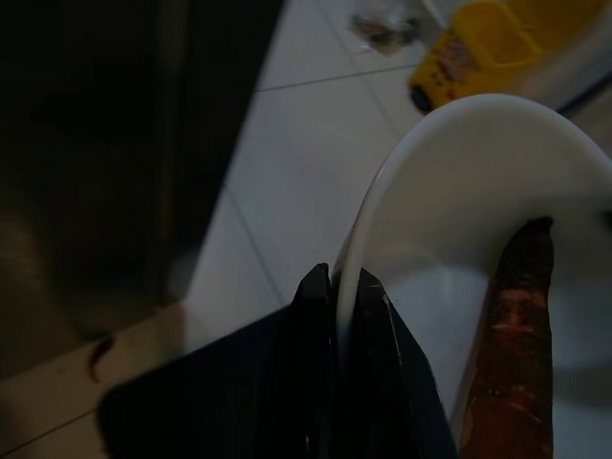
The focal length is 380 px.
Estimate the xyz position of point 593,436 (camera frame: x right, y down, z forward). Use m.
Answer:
(0.104, 0.075, 0.139)

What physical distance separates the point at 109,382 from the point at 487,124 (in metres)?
0.70

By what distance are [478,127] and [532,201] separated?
0.05m

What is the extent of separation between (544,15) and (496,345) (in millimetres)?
1133

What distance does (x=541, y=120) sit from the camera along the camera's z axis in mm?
117

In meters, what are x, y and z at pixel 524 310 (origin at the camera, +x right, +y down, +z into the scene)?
(0.071, 0.026, 0.125)

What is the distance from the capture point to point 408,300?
131 mm

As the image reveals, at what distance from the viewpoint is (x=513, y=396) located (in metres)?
0.11

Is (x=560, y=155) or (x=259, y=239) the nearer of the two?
(x=560, y=155)

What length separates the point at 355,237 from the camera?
0.293 ft

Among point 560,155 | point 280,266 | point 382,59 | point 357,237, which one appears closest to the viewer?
point 357,237

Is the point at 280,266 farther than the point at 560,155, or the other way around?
the point at 280,266

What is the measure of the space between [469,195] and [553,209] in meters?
0.04

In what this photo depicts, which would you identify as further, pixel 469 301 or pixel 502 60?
pixel 502 60

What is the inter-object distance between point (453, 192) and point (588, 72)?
1076mm

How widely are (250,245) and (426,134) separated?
0.73 metres

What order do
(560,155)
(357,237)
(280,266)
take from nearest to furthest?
(357,237) → (560,155) → (280,266)

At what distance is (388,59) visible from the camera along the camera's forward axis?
114.7 centimetres

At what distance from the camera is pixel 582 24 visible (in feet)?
2.92

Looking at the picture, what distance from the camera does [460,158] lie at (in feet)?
0.39

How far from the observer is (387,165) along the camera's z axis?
3.43 inches

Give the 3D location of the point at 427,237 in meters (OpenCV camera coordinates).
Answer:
(0.043, 0.002, 0.134)

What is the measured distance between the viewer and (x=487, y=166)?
0.13 meters
